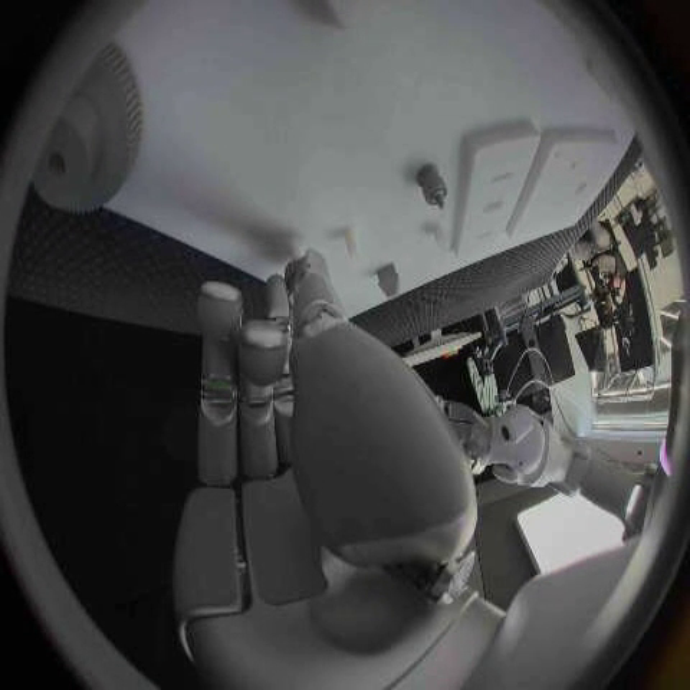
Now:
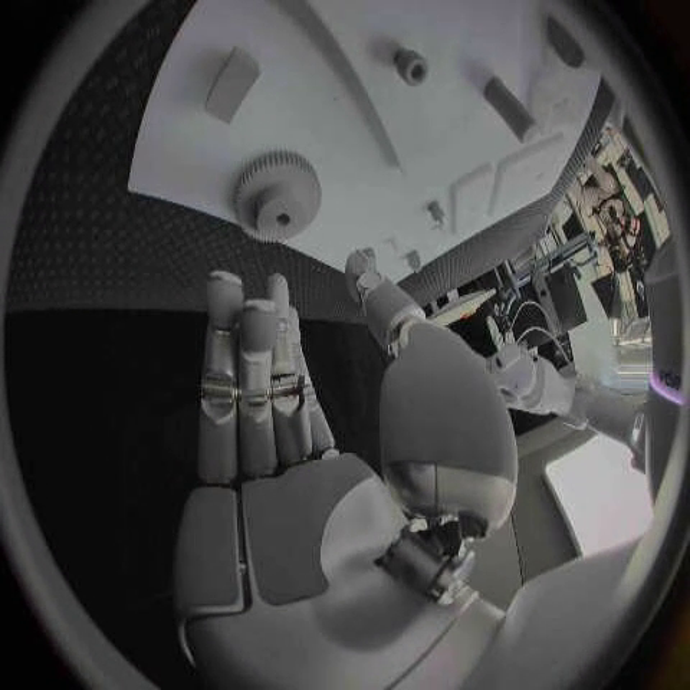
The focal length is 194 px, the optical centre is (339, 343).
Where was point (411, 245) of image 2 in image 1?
[387, 255]
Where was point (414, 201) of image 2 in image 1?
[389, 153]
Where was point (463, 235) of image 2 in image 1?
[464, 258]
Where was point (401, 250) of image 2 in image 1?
[369, 260]
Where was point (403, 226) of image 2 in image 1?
[367, 209]
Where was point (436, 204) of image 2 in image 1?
[434, 173]
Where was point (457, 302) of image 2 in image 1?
[440, 341]
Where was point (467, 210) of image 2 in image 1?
[483, 208]
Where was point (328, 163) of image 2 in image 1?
out of view
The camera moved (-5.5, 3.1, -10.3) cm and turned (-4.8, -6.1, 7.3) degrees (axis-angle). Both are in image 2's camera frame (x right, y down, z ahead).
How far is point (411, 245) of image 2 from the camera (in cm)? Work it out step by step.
Same point in image 1: (387, 255)
Lens distortion: too large to triangulate
Estimated depth ≈ 25.2 cm
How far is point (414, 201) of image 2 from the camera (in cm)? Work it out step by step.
Same point in image 1: (389, 153)
Lens distortion: too large to triangulate
Estimated depth ≈ 17.3 cm
